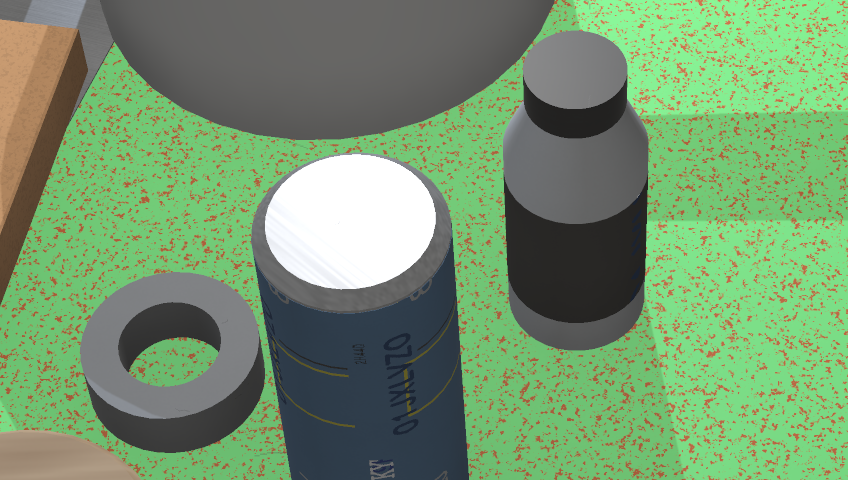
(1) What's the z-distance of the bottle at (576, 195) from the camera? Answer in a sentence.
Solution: That's 75.0 cm.
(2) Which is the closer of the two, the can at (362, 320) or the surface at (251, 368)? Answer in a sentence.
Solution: It's the can at (362, 320).
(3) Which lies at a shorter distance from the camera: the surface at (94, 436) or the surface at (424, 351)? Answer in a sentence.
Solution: I'd say the surface at (424, 351).
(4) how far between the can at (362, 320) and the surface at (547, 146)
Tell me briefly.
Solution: Somewhere around 10.5 cm.
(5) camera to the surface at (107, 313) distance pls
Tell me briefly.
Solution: 80.5 cm from the camera.
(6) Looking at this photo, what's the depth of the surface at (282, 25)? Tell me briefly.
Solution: Somewhere near 82.1 cm.
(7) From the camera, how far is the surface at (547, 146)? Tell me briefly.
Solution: Roughly 74.4 cm from the viewpoint.
